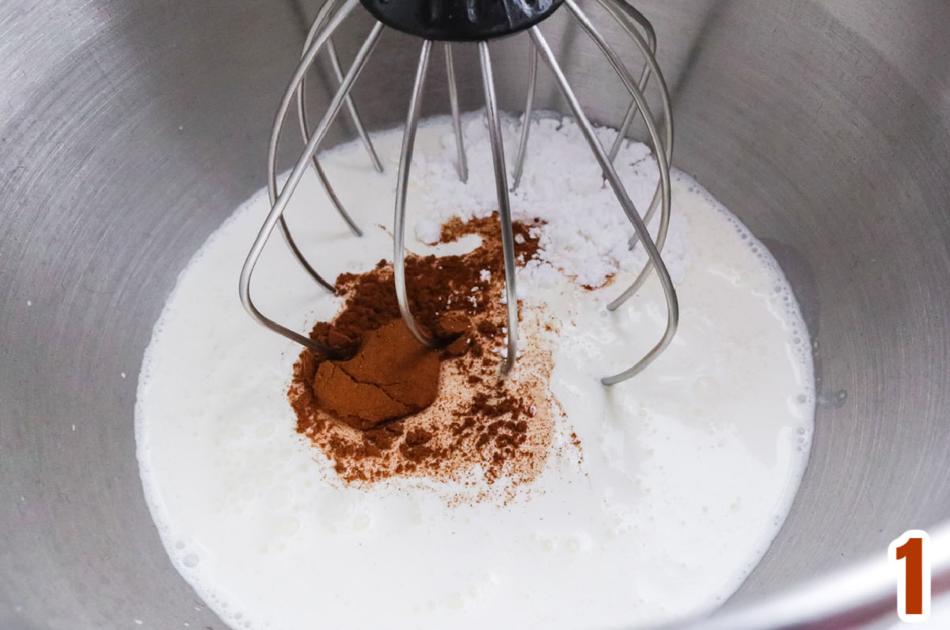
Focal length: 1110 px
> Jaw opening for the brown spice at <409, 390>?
Around 6.6 cm.
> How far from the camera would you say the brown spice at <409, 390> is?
Around 26.7 cm.
